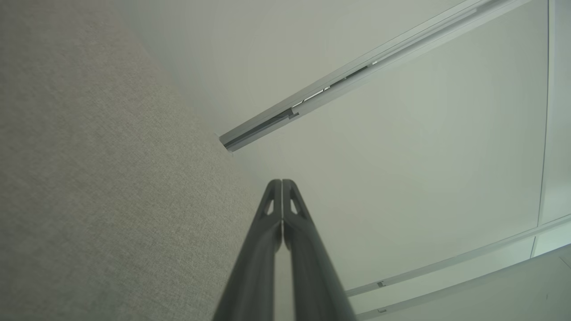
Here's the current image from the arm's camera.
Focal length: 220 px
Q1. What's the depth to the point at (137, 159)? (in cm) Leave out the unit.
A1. 20.7

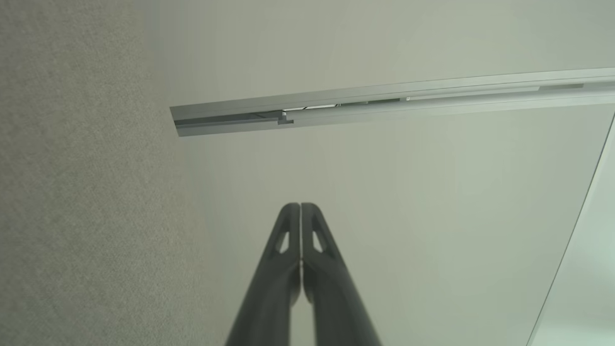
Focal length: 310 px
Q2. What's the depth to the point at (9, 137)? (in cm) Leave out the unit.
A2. 14.5

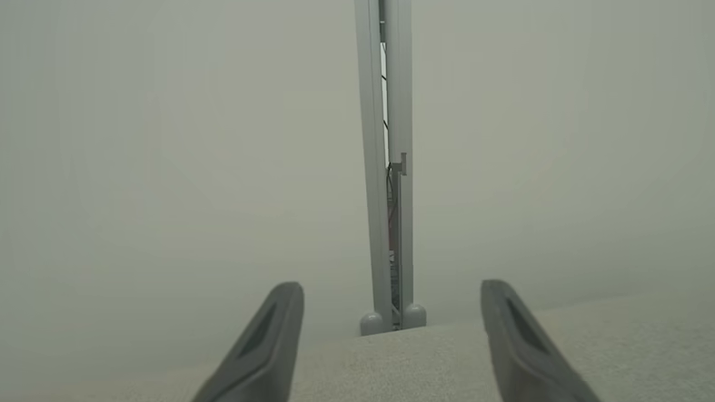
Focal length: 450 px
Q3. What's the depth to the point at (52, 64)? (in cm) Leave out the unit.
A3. 59.3

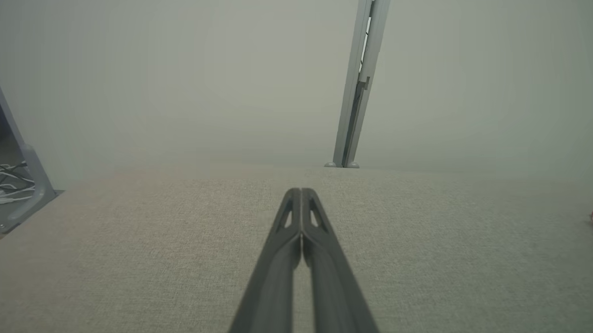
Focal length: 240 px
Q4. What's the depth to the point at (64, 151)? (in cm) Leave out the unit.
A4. 75.7

